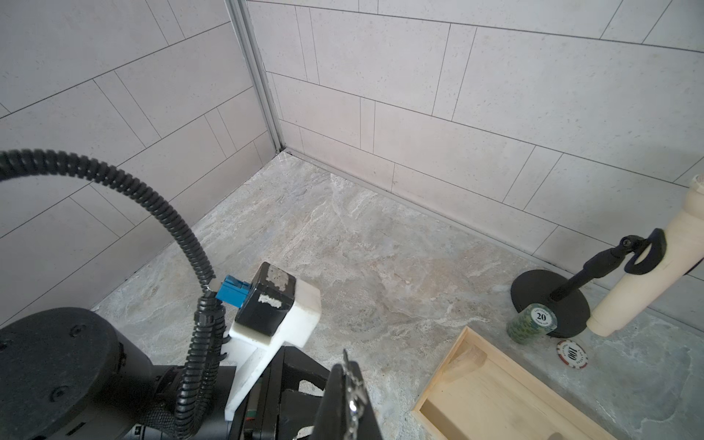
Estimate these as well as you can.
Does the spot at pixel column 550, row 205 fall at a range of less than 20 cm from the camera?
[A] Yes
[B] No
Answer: B
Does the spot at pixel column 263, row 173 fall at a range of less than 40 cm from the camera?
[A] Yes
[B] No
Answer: B
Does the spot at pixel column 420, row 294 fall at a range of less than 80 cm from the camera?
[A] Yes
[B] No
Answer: A
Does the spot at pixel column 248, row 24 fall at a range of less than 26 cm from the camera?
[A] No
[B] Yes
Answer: A
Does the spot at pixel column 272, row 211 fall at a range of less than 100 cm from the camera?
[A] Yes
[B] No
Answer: A
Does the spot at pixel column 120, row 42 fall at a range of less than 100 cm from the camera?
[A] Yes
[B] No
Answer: A
